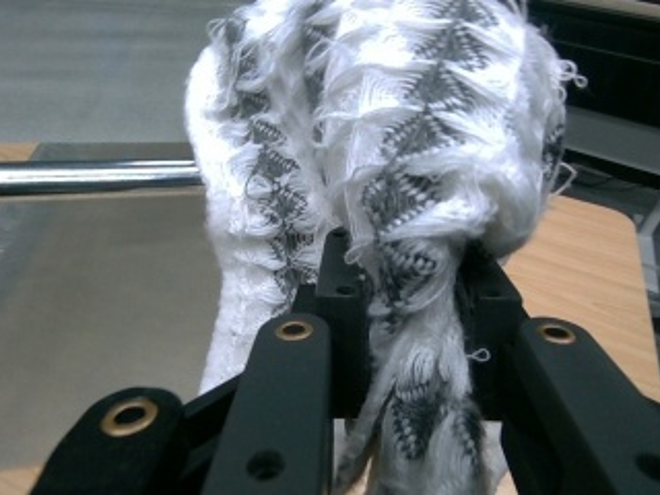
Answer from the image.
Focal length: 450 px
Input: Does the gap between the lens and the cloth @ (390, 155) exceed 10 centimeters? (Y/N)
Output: N
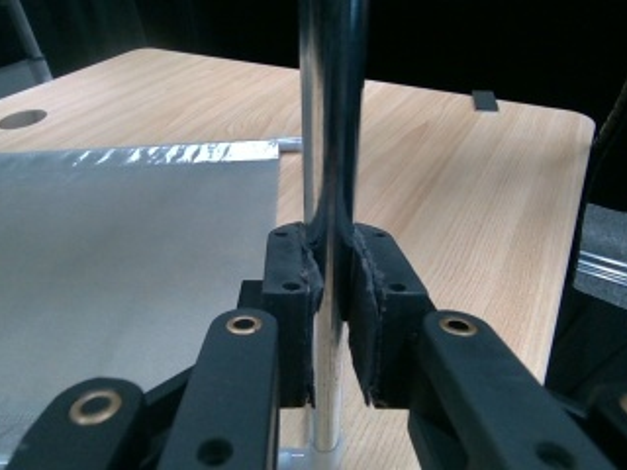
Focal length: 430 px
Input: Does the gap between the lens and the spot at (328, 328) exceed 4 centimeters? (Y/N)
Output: Y
